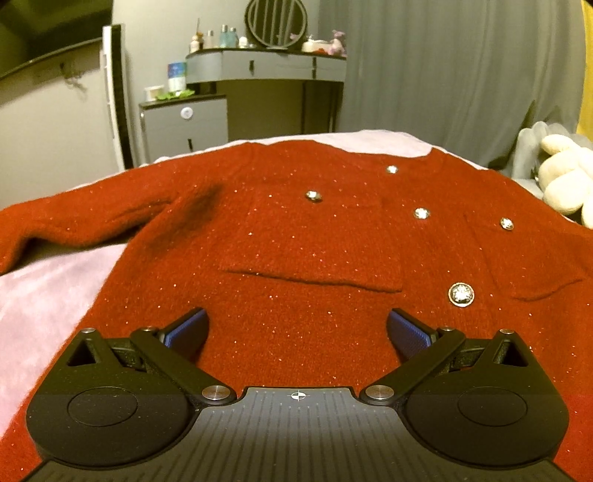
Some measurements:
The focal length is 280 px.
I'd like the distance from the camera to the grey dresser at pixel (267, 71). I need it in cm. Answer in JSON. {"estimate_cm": 114.9}
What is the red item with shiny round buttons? It is a long-sleeved garment, like a cardigan or jacket.
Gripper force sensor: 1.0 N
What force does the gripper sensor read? 1.0 N
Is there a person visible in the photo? No, there is no person in view.
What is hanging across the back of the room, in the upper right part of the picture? It is a long grey curtain.
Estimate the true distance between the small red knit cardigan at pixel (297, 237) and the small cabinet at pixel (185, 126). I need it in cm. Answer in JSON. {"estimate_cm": 113.9}
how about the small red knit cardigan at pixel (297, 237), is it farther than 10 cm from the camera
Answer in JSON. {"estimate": true}
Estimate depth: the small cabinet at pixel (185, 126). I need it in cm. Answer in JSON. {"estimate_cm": 107.8}
